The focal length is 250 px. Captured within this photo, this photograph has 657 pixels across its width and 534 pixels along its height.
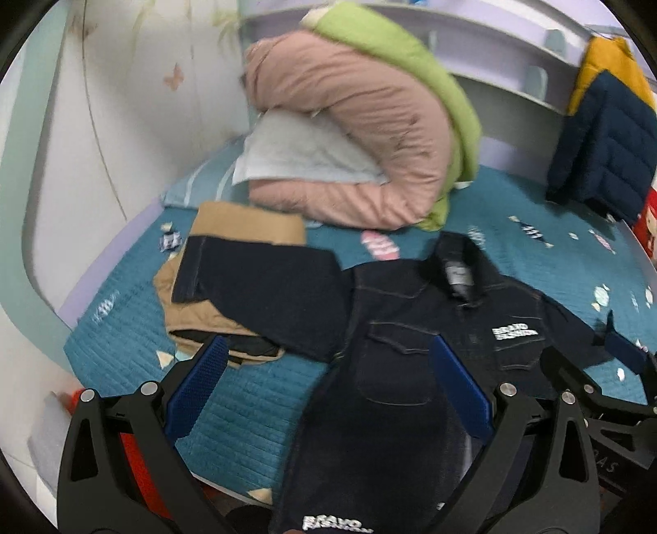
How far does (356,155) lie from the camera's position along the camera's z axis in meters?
0.510

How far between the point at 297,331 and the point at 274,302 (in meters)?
0.051

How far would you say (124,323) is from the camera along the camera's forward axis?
368 mm

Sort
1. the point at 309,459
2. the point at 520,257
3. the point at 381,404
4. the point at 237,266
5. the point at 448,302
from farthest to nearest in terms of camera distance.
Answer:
the point at 520,257 → the point at 448,302 → the point at 237,266 → the point at 381,404 → the point at 309,459

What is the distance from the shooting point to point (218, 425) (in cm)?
27.0

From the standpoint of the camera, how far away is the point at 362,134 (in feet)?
1.553

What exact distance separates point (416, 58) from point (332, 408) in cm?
75.3

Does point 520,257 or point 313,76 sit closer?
point 313,76

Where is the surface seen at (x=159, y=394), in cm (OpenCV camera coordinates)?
(-5.7, 4.4, 6.2)

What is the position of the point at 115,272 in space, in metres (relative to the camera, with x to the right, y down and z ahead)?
(-0.515, 0.021, 0.446)

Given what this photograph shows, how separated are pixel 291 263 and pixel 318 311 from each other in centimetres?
8.0

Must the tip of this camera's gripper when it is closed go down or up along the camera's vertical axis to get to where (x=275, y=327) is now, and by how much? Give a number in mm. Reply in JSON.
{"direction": "down", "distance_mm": 48}

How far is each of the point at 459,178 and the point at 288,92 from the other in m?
0.528

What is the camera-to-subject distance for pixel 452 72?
2.004ft

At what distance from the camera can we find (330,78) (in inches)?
16.16

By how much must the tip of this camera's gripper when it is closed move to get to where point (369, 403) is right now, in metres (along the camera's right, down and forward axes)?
(0.055, 0.151, 0.166)

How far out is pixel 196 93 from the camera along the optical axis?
0.612 m

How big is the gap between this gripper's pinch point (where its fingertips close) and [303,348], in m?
0.205

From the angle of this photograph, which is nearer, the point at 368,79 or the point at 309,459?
the point at 309,459

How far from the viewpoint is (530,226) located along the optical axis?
60.6 cm

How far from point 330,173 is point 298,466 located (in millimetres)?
532

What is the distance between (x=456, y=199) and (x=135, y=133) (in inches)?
37.33

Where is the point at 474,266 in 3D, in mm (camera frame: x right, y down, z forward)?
(295, 4, 451)

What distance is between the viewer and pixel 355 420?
0.921 feet

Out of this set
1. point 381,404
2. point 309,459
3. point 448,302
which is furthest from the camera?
point 448,302

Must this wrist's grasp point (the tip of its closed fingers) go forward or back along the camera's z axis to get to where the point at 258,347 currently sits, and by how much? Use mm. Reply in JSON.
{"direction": "forward", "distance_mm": 191}
